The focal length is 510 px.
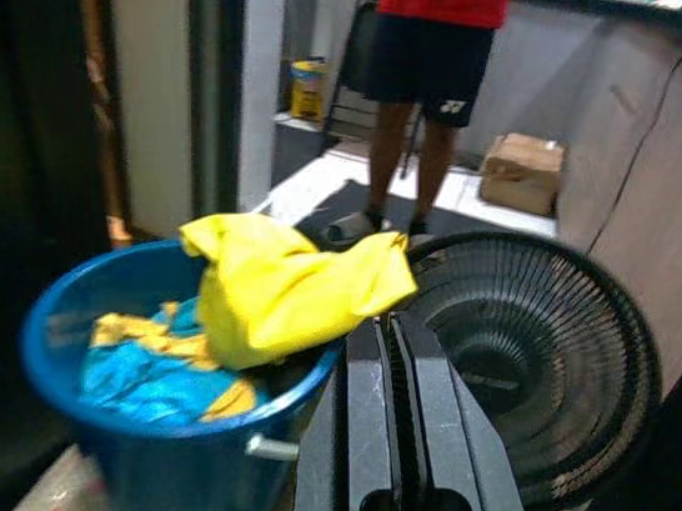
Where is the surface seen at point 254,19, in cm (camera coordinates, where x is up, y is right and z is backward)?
(58.2, -21.5, -125.6)

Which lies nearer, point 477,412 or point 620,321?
point 477,412

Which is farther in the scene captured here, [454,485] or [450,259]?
[450,259]

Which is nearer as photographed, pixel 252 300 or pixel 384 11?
pixel 252 300

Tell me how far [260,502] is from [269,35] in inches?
46.80

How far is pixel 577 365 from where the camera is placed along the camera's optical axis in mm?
531

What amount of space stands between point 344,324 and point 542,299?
21.5cm

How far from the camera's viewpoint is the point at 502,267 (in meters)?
0.53

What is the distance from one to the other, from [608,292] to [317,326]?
0.957ft

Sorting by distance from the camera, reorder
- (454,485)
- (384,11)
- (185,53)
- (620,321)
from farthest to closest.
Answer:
(384,11)
(185,53)
(620,321)
(454,485)

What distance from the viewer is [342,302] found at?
1.610 ft

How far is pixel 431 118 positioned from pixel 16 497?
1.27m

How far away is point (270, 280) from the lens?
0.53 metres

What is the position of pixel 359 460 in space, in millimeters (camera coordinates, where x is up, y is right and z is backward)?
(-29, 3, -70)

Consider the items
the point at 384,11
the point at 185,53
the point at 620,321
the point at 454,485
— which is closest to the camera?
the point at 454,485

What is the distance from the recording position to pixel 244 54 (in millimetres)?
1253

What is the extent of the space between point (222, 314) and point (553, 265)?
344mm

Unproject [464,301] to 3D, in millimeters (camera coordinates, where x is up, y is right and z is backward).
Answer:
(-50, 132, -546)

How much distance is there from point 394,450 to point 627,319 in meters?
0.52

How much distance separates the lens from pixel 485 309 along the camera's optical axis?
544 millimetres

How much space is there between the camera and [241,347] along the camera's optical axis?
1.662 feet

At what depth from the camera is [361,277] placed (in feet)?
1.68

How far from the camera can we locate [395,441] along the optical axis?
2.87 inches
